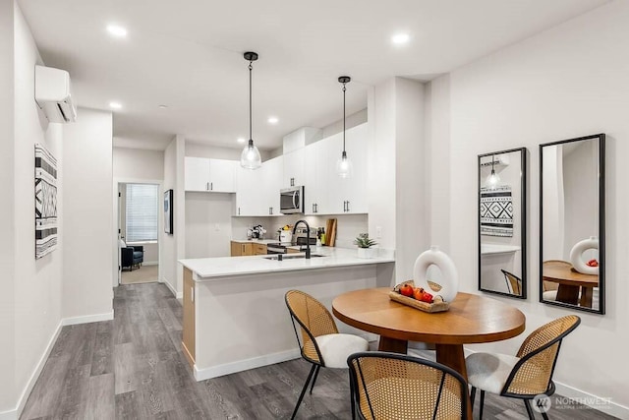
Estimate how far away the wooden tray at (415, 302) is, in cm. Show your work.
Edge pixels: (390, 298), (448, 302)
Actual size ≈ 33.7 cm
Apparent size = √((448 − 390)² + (302 − 298)²) = 58 px
Focal length ≈ 360 px
Depth = focal length × actual size ÷ apparent size = 360 × 33.7 ÷ 58 = 209.2 cm
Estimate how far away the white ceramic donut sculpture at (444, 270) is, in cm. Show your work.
Edge pixels: (435, 246), (435, 297)
Actual size ≈ 29.3 cm
Apparent size = 297 − 246 = 51 px
Depth = focal length × actual size ÷ apparent size = 360 × 29.3 ÷ 51 = 206.8 cm
